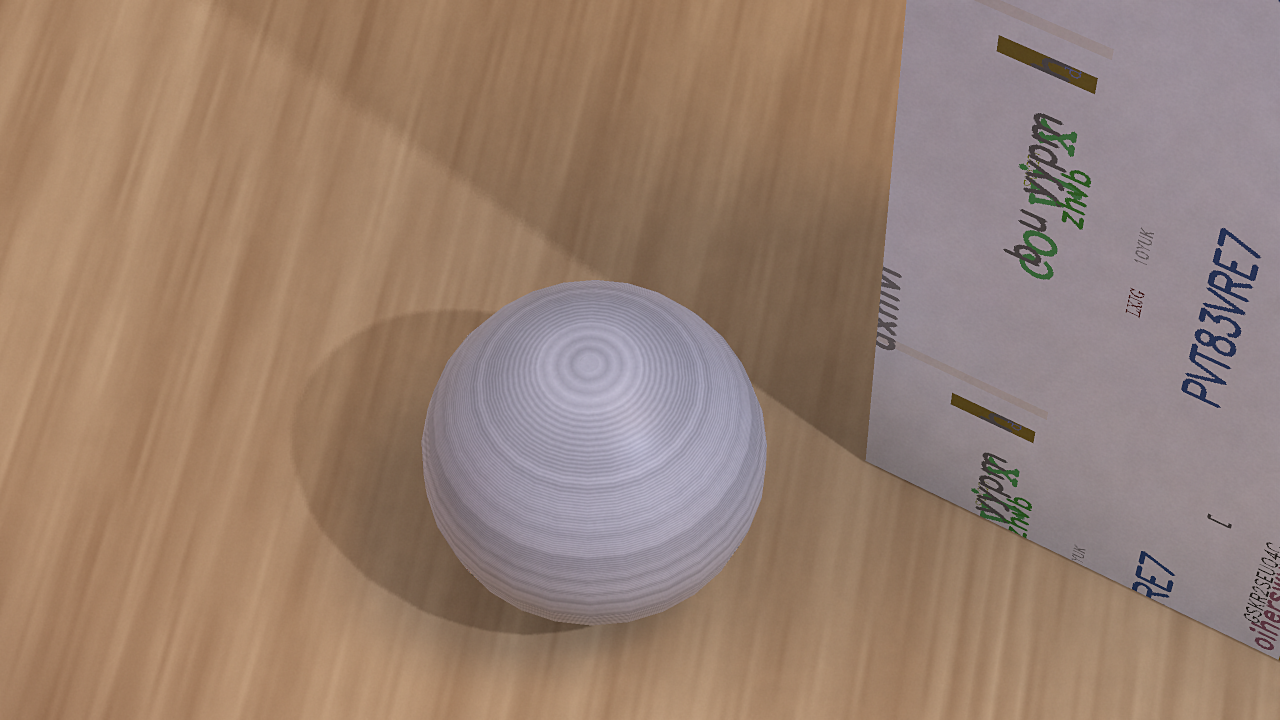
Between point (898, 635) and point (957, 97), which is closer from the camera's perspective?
point (957, 97)

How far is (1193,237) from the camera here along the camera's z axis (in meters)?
0.465

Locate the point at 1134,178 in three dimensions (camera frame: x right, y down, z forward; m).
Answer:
(0.070, -0.026, 0.462)

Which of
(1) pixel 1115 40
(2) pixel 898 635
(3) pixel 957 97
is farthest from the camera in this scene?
(2) pixel 898 635

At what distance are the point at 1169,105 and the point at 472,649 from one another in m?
0.169

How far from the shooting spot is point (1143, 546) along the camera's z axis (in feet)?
1.776

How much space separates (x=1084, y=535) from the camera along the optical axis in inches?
21.61

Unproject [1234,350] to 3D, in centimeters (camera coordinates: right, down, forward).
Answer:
(8.8, -0.1, 48.2)

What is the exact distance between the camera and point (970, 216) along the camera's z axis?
0.491 m

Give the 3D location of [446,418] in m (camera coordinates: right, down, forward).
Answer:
(-0.031, 0.009, 0.524)

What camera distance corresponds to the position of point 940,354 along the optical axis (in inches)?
20.75

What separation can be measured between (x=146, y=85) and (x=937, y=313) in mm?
175

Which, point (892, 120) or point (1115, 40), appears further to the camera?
point (892, 120)

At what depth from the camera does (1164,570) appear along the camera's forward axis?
21.41 inches

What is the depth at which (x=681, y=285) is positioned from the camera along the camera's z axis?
1.932 ft

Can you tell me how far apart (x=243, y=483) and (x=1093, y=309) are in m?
0.160

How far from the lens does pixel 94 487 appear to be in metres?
0.569

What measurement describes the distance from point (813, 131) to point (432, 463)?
11.8 cm

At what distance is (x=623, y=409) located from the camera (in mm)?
511

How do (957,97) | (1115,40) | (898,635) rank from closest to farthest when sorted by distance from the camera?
(1115,40) → (957,97) → (898,635)

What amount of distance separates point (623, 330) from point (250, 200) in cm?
10.9

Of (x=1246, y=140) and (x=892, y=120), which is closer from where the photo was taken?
(x=1246, y=140)

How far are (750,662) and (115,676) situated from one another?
0.107m
